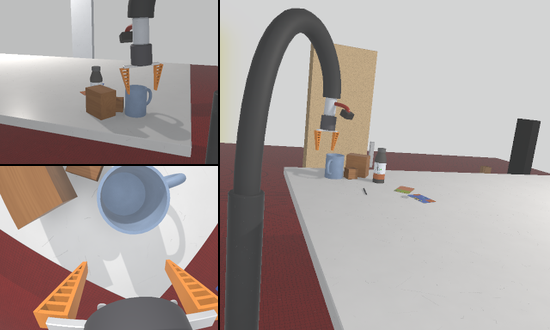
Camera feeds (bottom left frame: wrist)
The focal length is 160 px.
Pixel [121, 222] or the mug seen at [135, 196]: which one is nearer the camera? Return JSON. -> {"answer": "pixel [121, 222]"}
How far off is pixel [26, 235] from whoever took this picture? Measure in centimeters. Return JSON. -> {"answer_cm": 22.5}
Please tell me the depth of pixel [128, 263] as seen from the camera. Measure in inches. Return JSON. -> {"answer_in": 9.8}
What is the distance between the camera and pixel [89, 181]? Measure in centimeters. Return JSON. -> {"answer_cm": 20.0}
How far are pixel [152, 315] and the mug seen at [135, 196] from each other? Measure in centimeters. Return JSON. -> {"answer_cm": 18.1}
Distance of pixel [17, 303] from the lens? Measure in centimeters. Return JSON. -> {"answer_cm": 104.7}
